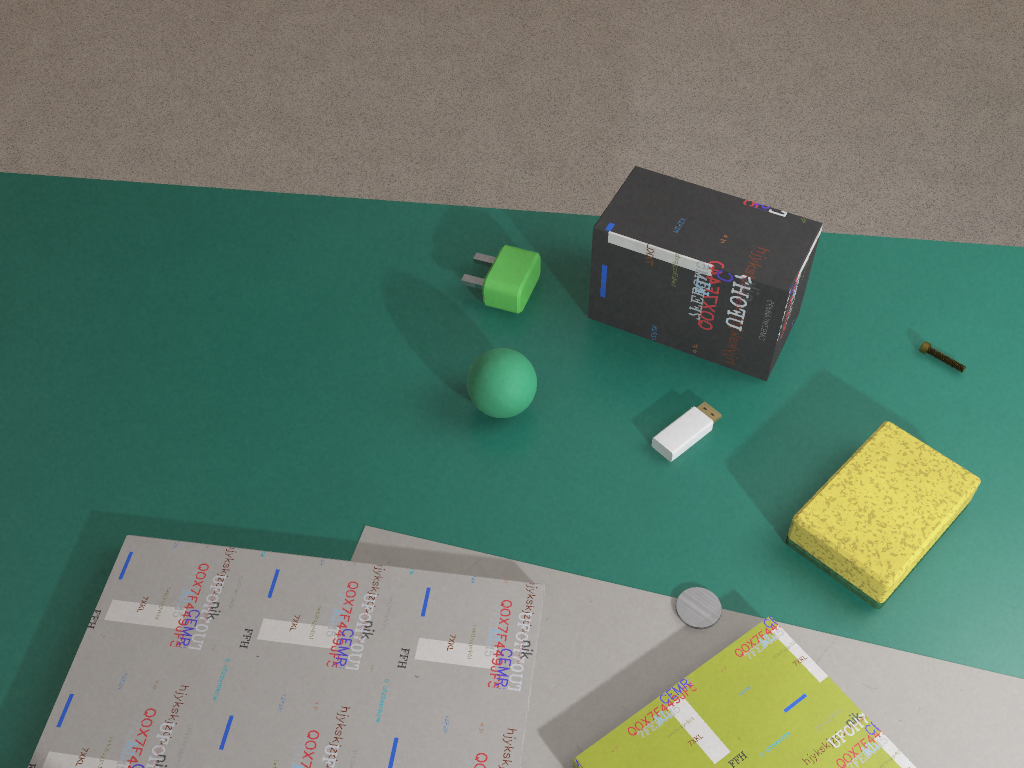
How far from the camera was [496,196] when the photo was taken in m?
1.902

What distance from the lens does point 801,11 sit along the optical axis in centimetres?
225.5

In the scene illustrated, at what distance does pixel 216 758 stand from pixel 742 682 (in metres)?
0.262

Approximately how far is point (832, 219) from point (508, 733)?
4.879ft

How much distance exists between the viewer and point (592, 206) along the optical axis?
188.2 centimetres

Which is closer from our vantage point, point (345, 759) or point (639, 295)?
point (345, 759)

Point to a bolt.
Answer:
(941, 356)

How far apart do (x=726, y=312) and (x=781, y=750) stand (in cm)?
26.0

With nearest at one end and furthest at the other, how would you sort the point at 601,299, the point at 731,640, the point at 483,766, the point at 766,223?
the point at 483,766 < the point at 731,640 < the point at 766,223 < the point at 601,299

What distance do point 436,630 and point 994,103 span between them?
1.861 meters

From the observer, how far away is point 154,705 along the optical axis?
1.812ft

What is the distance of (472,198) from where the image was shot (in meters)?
1.900

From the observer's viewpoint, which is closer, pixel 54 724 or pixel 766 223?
pixel 54 724

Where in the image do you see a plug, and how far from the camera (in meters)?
(685, 431), 0.661 meters

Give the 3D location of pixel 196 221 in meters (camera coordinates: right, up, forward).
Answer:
(-0.229, 0.118, 0.802)

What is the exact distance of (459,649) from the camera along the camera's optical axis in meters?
0.569

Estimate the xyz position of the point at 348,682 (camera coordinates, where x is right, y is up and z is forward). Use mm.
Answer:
(-83, -151, 559)

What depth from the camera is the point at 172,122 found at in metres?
2.049

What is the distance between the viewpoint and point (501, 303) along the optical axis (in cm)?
73.1
